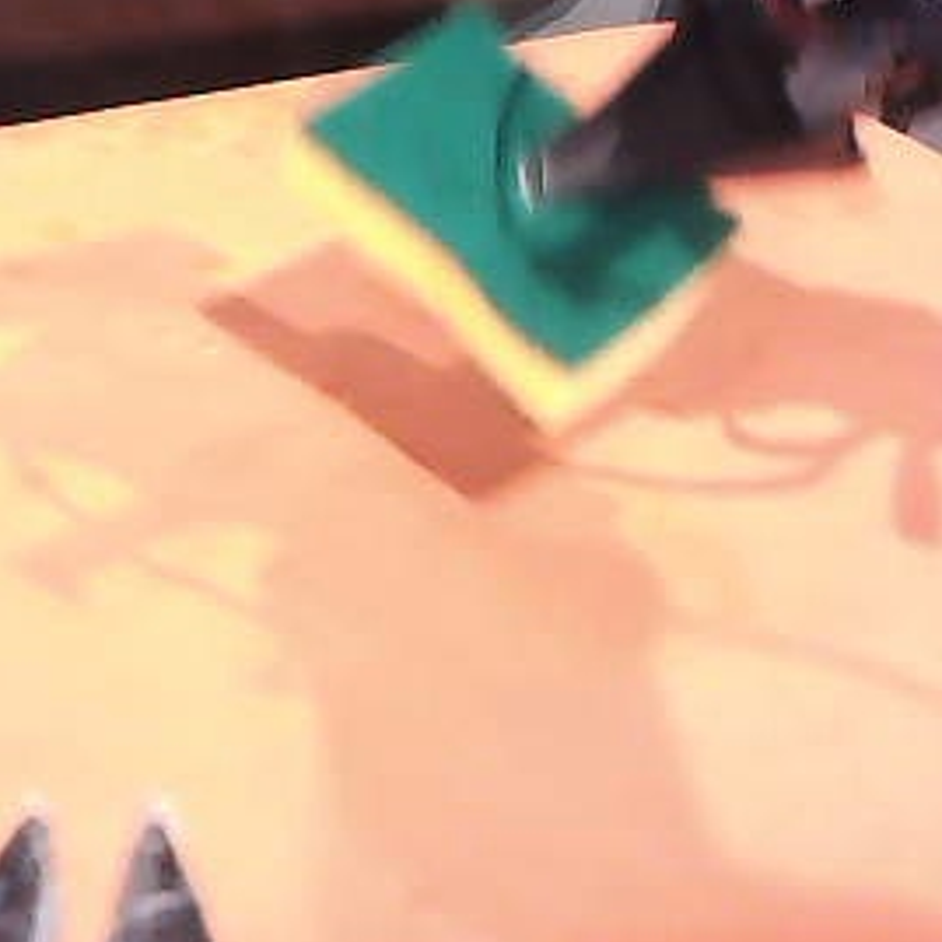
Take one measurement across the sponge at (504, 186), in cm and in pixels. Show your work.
Real size ≈ 10.1 cm
Endpoints: (389, 70), (657, 342)
Apparent size = √((657 − 389)² + (342 − 70)²) = 382 px
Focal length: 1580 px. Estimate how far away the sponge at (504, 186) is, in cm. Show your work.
Distance = focal length × real size ÷ apparent size = 1580 × 10.1 ÷ 382 = 41.8 cm
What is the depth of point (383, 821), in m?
0.328
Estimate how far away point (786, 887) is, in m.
0.329
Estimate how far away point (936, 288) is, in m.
0.563
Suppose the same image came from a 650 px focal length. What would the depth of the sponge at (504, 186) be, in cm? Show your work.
Distance = focal length × real size ÷ apparent size = 650 × 10.1 ÷ 382 = 17.2 cm
